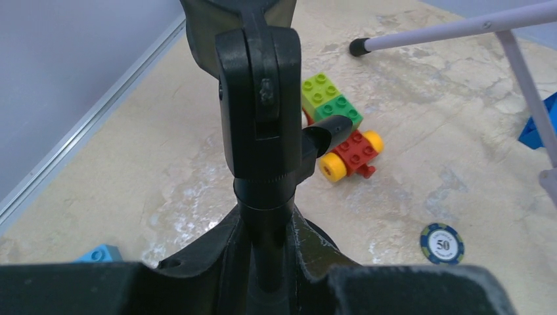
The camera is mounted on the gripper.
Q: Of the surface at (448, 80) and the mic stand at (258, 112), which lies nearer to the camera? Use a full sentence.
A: In this photo, of the surface at (448, 80) and the mic stand at (258, 112), the one closer to the camera is the mic stand at (258, 112).
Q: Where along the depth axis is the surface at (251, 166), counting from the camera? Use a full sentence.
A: From the viewpoint of this photo, the surface at (251, 166) is 3 inches away.
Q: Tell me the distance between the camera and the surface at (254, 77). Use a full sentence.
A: From the viewpoint of this photo, the surface at (254, 77) is 3 inches away.
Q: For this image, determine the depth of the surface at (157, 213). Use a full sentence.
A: In camera coordinates, the surface at (157, 213) has a depth of 10 inches.
